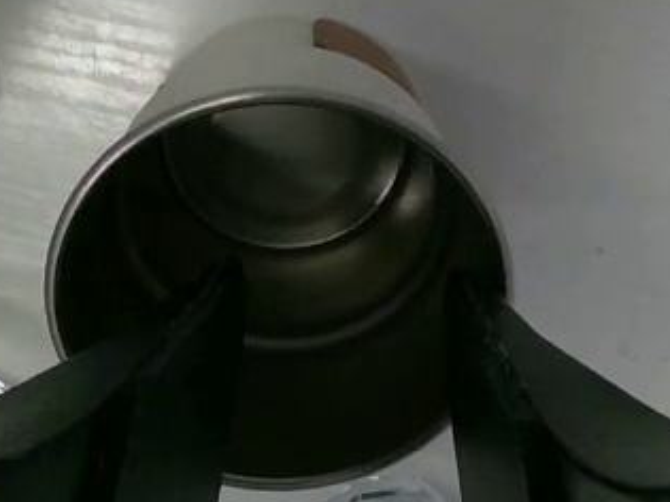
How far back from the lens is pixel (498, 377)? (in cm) Somewhere near 9.4cm.
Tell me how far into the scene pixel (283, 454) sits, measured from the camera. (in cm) Close to 15.7cm.
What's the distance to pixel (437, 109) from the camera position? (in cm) Close to 21.3cm.
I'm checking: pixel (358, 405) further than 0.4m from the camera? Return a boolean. False
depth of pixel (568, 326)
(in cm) It's 24.6cm away.
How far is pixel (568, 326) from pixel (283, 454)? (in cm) Around 12.0cm, point to point.
